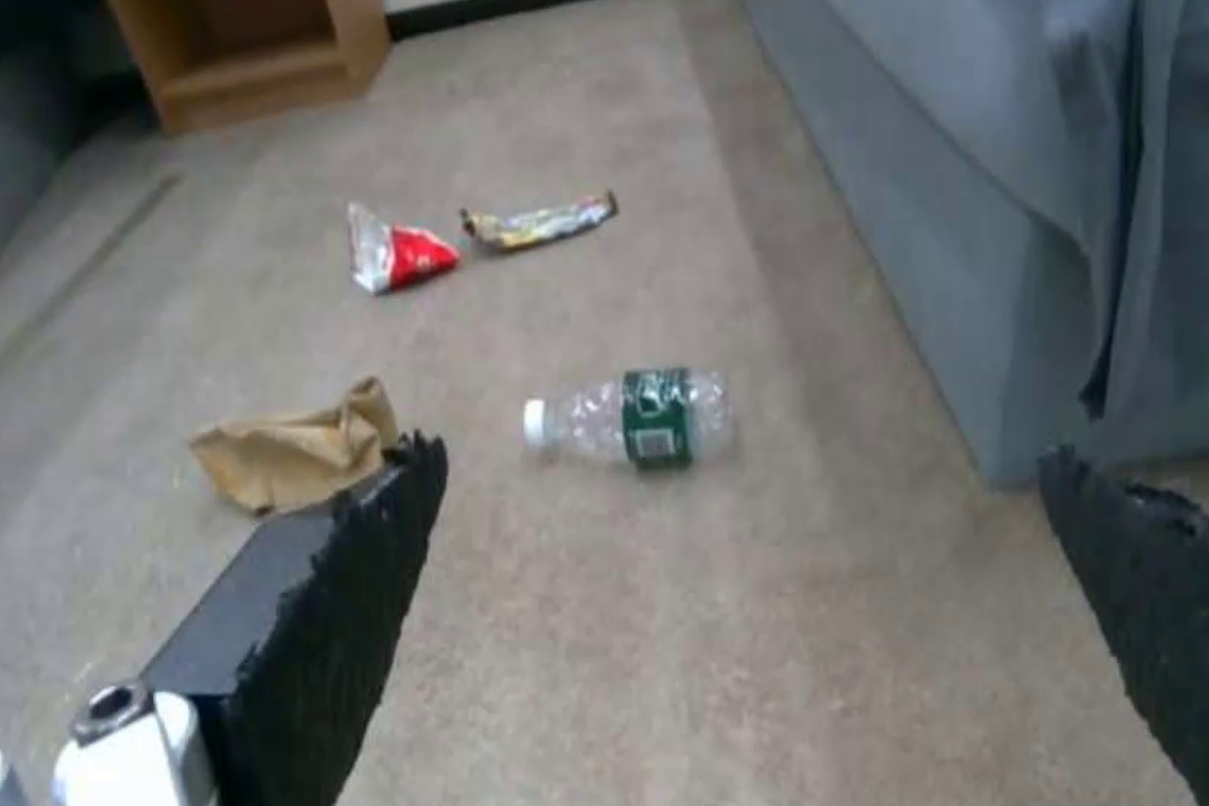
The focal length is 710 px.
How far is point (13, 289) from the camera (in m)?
1.043
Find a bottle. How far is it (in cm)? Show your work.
Position in the image: (651, 418)
Opposite edges: (524, 430), (729, 412)
Size in pixels = √((729 - 524)² + (430 - 412)²) = 206 px
Actual size ≈ 17.8 cm
Depth = focal length · actual size / size in pixels = 710 · 17.8 / 206 = 61.3 cm
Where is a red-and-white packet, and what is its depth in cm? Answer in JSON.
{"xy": [394, 257], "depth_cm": 86.6}
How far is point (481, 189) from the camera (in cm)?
105.2
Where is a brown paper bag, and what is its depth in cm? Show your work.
Position in the image: (278, 462)
Opposite edges: (210, 479), (396, 423)
Size in pixels = √((396 - 210)² + (479 - 423)²) = 194 px
Actual size ≈ 17.5 cm
Depth = focal length · actual size / size in pixels = 710 · 17.5 / 194 = 64.0 cm
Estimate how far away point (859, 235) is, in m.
0.815
